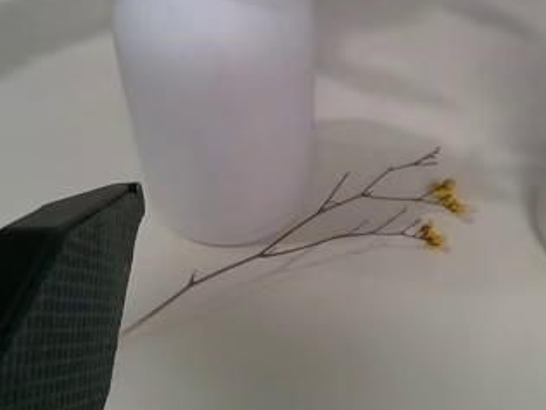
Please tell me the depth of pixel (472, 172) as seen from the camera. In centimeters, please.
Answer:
32.4 cm
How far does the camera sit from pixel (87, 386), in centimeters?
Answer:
8.2 cm
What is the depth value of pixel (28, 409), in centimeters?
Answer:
6.7 cm
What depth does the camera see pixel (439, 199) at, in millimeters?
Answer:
312 mm
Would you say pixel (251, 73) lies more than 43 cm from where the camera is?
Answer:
no
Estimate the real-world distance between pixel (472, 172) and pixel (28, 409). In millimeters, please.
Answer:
286 mm
